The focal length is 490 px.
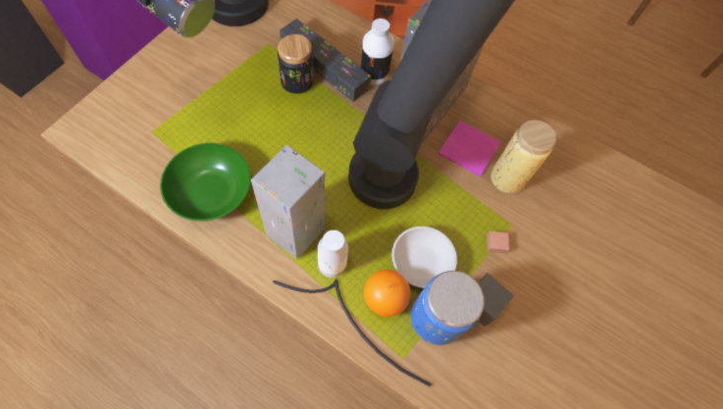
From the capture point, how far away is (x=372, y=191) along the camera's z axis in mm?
796

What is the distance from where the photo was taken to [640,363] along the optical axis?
0.742 m

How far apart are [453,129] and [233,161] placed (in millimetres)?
397

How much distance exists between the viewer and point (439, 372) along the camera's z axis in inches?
28.15

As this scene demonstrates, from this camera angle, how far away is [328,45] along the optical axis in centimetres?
92.2

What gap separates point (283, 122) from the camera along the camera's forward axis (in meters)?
0.885

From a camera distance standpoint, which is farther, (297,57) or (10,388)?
(10,388)

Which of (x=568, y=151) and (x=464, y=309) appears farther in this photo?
(x=568, y=151)

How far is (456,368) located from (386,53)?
1.753ft

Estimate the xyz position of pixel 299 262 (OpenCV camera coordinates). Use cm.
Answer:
(-9.8, 9.2, 77.1)

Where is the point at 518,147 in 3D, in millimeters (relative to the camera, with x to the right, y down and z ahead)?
(236, -86, 748)

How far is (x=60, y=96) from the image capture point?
1888 millimetres

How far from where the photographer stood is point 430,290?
63.8 cm

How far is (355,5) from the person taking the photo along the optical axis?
1979 millimetres

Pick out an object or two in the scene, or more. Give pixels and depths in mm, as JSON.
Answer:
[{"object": "bottle", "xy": [378, 51], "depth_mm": 857}, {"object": "cube", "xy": [492, 298], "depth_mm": 717}, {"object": "bowl", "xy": [423, 255], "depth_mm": 787}, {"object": "box", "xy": [290, 200], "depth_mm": 608}]

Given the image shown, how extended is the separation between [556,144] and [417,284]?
0.391 metres

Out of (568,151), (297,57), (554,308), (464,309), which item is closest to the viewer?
(464,309)

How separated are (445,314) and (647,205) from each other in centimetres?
47.0
